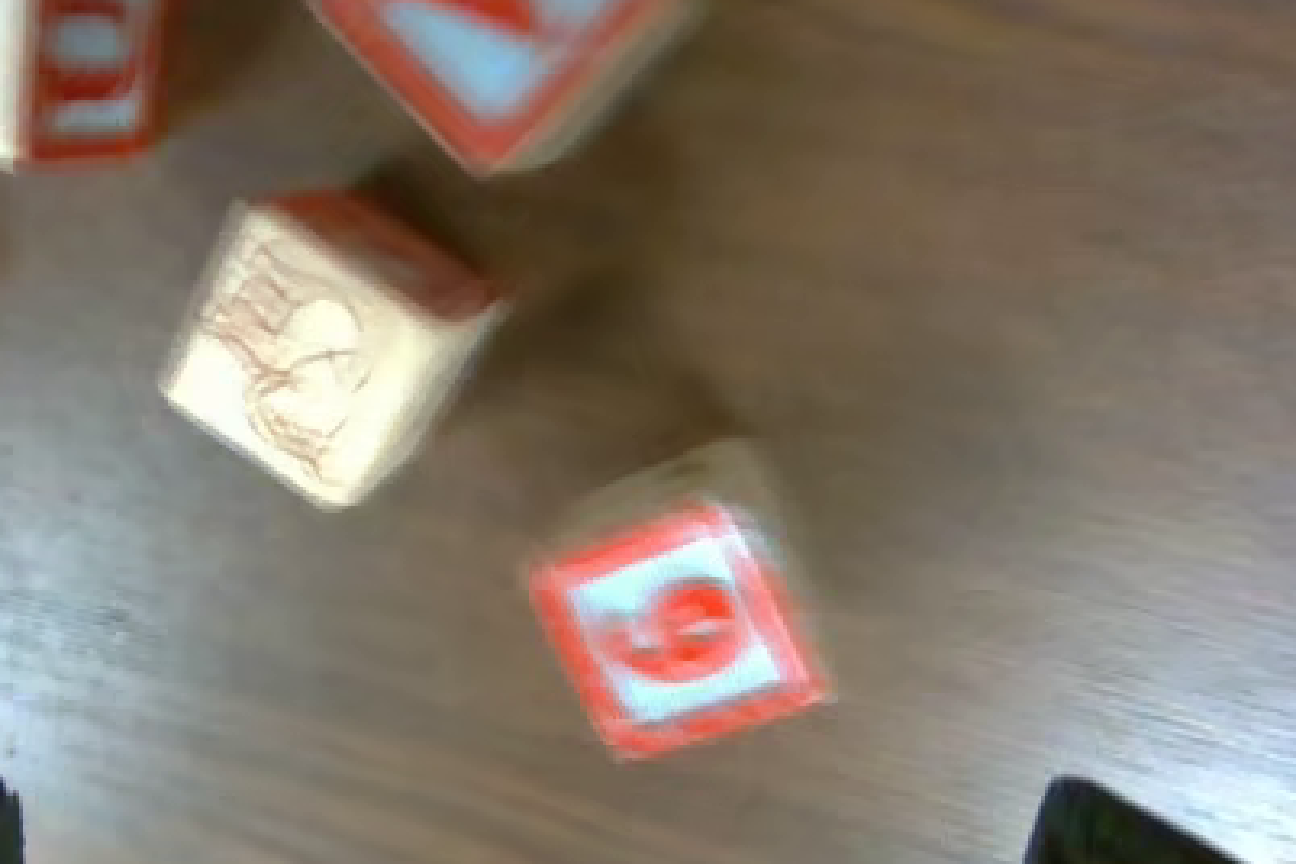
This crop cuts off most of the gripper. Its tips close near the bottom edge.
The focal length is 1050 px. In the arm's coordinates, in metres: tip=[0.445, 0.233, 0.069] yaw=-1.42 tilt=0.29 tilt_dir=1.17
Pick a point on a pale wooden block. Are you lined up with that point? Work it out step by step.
Pale wooden block: pixel (340, 324)
Spot straight below the gripper: (605, 622)
Gap right in the image ≈ -0.035 m
Gap up in the image ≈ 0.038 m
Image right, in the arm's axes = (cos(yaw), sin(yaw)) = (cos(-1.42), sin(-1.42)) = (0.150, -0.989)
Image up, in the arm's axes = (-sin(yaw), cos(yaw)) = (0.989, 0.150)
Move = gap right × image right + gap up × image up = -0.035 × (0.150, -0.989) + 0.038 × (0.989, 0.150) = (0.032, 0.040) m
Goal = tip + move = (0.445, 0.233) + (0.032, 0.040) = (0.477, 0.273) m
Distance to move = √(0.032² + 0.040²) = 0.051 m
Lined up (within 0.02 m)? 0.051 ≥ 0.02, so no
